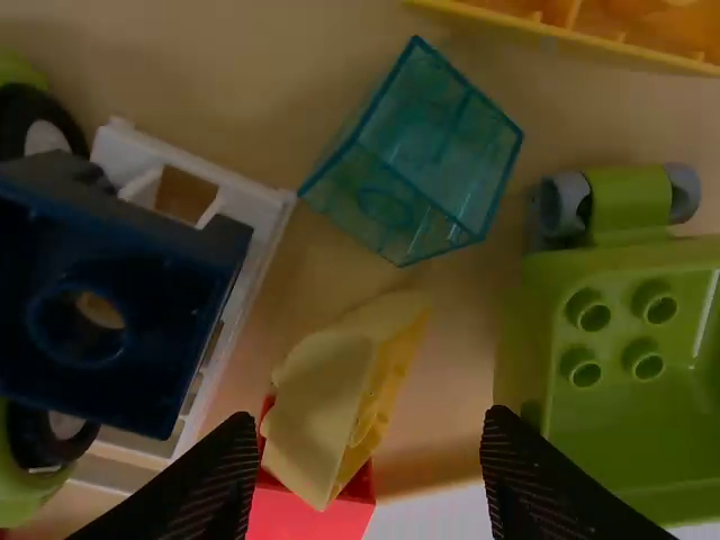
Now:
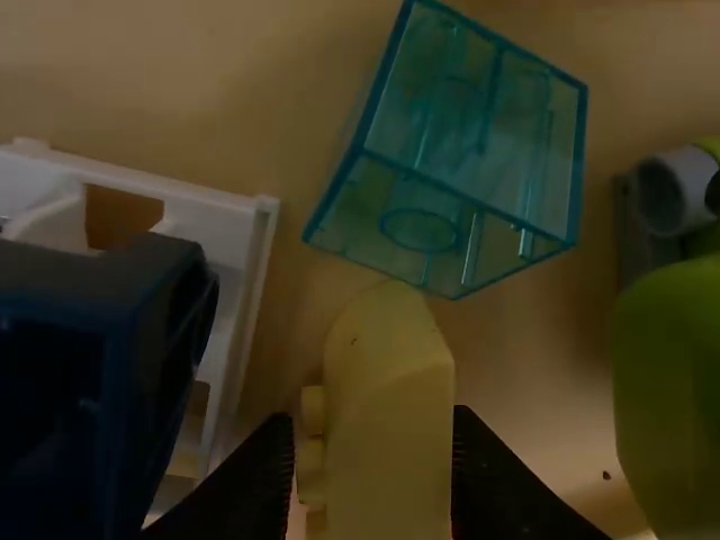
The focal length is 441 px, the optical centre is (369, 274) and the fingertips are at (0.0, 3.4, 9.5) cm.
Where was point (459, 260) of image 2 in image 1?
[408, 238]
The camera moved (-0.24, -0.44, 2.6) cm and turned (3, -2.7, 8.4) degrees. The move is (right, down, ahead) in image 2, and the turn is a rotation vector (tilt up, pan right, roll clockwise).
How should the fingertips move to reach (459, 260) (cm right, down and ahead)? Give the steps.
Same point in image 1: (408, 238)
Lens distortion: small
Corrected for the turn = (408, 238) rotated by (-3, 2.7, -8.4) degrees = (425, 254)
Shift in x = 425 - 459 = -34 px
Pixels from centre = 425 - 369 = 56 px
Depth = (focal length · move right - pixels from centre · move ahead) / shift = (441 · (-0.24) - 56 · 2.6) / (-34) = (-105.84 - 145.6) / (-34) = -251.44 / (-34) = 7.4 cm
Right of the camera = (x - centre x) · depth / focal length = (459 - 369) · 7.4 / 441 = 1.5 cm
Down from the camera = (y - centre y) · depth / focal length = (260 - 274) · 7.4 / 441 = -0.2 cm
From the fingertips = (right, down, depth) - fingertips = (1.5, -0.2, 7.4) - (0.0, 3.4, 9.5) = (1.5, -3.6, -2.1) cm
Would closing now pinch that exact spot? no
